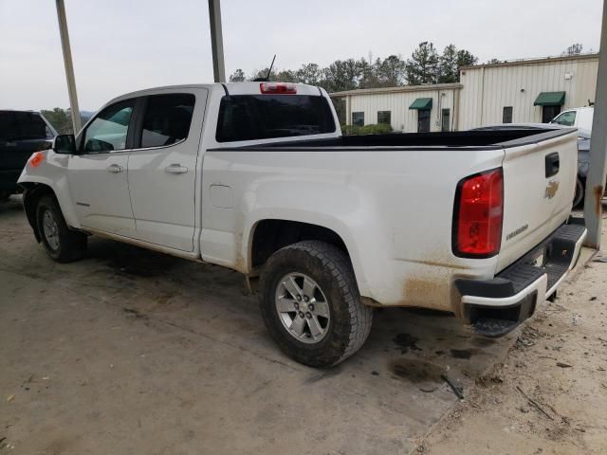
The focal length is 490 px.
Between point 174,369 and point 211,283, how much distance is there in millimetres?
1696

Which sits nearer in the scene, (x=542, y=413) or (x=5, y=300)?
(x=542, y=413)

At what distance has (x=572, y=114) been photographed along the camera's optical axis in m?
9.96

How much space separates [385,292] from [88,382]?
75.5 inches

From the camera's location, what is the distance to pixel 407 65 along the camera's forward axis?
1953 inches

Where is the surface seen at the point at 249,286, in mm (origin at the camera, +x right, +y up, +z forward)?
(-386, -427, 3555)

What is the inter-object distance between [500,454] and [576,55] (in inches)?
905

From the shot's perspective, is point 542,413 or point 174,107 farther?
point 174,107

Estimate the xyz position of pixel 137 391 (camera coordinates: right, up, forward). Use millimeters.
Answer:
(-988, -982, 2943)

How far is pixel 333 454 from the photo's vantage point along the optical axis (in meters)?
2.36

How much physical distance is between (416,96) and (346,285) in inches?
949

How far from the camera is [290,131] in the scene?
167 inches

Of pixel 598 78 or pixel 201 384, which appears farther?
pixel 598 78

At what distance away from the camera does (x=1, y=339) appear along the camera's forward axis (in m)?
3.71

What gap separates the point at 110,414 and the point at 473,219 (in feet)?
7.19

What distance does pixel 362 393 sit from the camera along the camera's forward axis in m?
2.87

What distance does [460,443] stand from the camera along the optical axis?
2.41m

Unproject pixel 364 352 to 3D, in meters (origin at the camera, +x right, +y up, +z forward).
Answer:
(0.42, -0.86, 3.38)

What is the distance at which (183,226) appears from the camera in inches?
150

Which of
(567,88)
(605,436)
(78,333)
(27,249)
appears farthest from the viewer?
(567,88)

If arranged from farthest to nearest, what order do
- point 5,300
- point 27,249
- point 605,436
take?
point 27,249
point 5,300
point 605,436

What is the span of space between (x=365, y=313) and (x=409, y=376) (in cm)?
51

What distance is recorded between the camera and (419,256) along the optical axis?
251 centimetres
